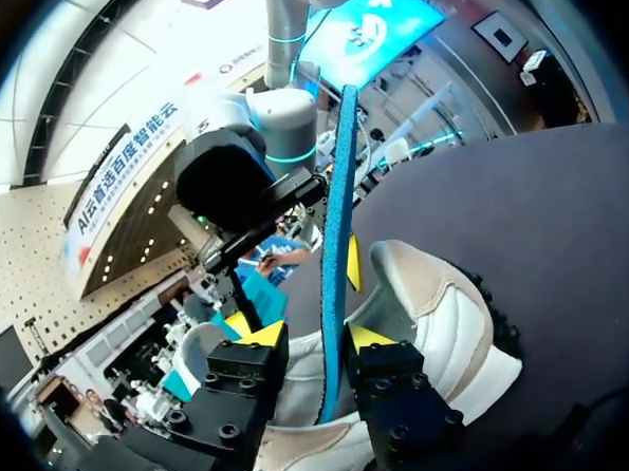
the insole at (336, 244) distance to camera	9.3 cm
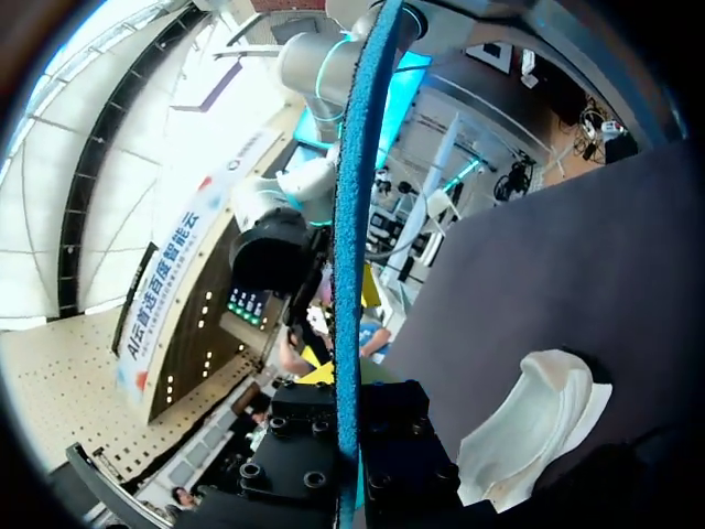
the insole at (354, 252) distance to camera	5.4 cm
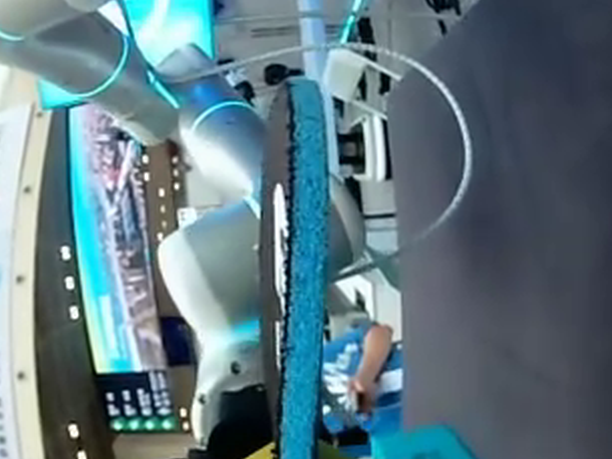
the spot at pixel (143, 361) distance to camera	736.7 cm
